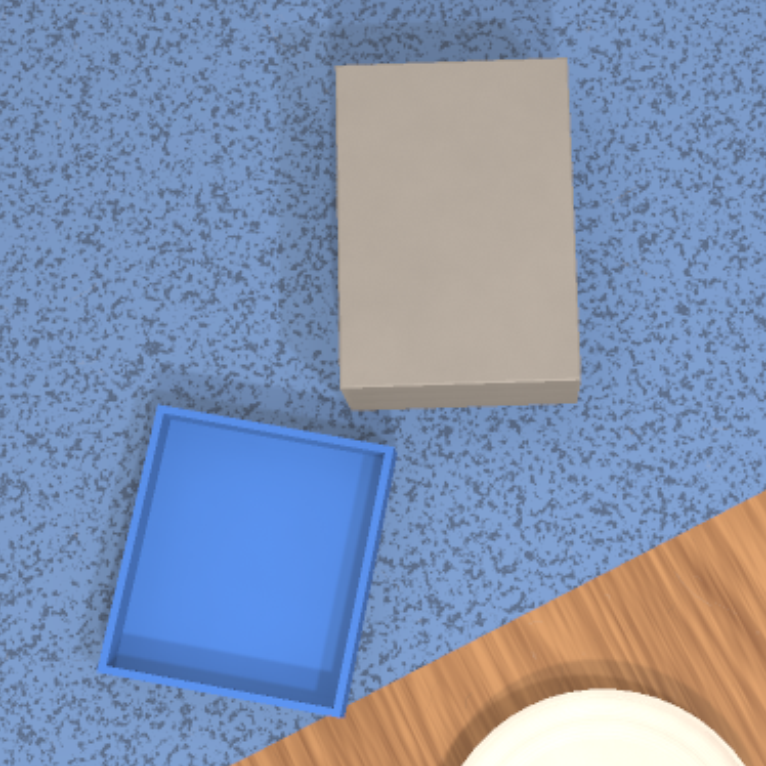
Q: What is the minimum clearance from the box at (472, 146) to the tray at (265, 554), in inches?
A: 0.6 inches.
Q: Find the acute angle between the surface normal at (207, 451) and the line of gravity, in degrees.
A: 0°.
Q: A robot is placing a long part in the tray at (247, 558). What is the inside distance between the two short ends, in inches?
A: 4.3 inches.
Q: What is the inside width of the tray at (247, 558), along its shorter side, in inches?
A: 3.8 inches.
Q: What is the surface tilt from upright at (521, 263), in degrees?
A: 90°.
